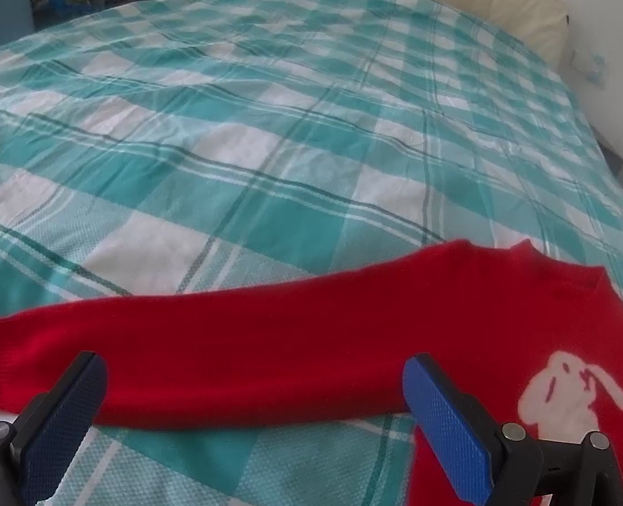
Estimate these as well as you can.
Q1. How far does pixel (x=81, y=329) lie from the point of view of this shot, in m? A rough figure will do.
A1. Pixel (x=81, y=329) sits about 0.20 m away.

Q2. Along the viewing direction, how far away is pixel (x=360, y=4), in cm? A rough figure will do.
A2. About 107 cm from the camera.

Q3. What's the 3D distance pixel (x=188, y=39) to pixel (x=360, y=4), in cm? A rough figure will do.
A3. Best guess: 76 cm.

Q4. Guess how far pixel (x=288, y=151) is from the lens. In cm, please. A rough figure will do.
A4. Pixel (x=288, y=151) sits about 38 cm away.

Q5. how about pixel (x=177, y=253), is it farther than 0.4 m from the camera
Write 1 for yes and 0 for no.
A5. 0

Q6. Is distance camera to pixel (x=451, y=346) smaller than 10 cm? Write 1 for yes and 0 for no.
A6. 0

